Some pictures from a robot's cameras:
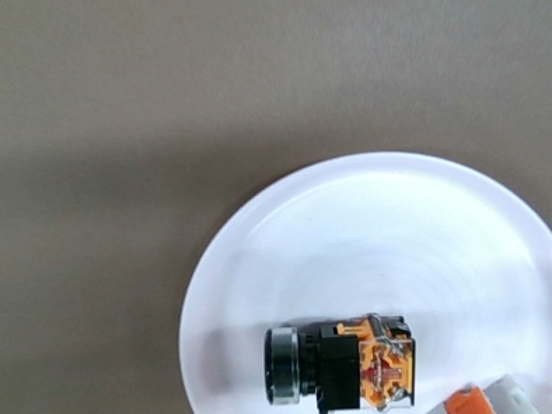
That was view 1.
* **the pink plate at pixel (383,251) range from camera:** 0.251 m
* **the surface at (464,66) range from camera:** 0.235 m
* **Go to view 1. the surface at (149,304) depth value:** 0.267 m
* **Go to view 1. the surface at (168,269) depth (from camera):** 0.262 m
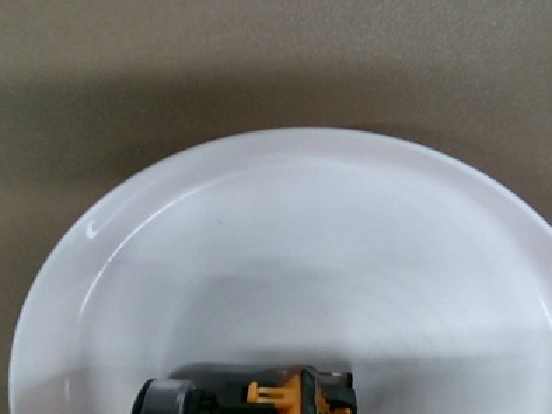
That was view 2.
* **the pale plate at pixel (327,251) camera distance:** 0.164 m
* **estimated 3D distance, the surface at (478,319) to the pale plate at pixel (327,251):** 0.053 m
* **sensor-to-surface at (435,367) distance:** 0.172 m
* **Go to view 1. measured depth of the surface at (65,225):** 0.261 m
